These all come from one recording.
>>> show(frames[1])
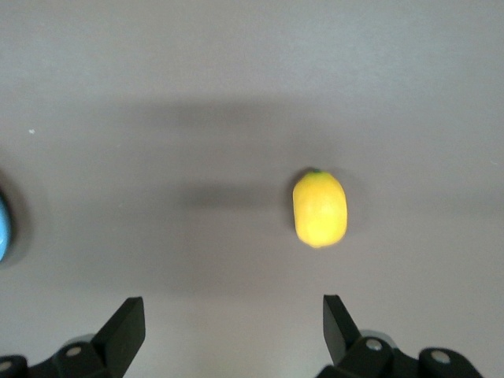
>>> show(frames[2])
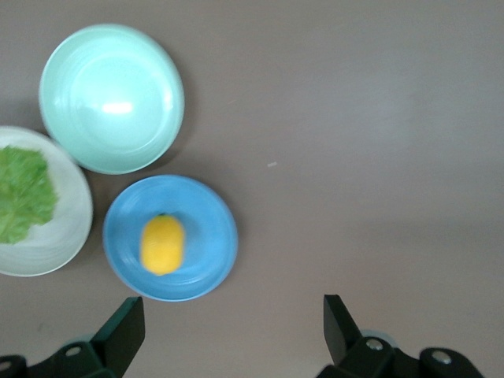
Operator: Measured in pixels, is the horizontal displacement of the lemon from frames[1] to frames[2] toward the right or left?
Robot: left
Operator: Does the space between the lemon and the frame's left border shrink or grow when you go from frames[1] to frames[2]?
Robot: shrink
